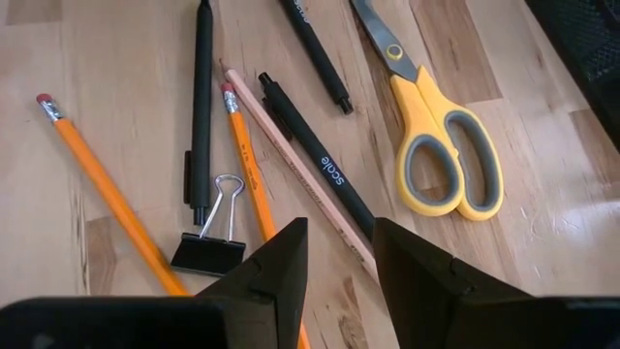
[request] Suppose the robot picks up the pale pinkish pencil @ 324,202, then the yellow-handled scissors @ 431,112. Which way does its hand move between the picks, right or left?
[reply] right
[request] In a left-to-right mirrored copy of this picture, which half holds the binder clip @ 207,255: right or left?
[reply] right
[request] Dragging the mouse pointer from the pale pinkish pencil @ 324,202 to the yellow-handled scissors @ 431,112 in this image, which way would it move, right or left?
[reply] right
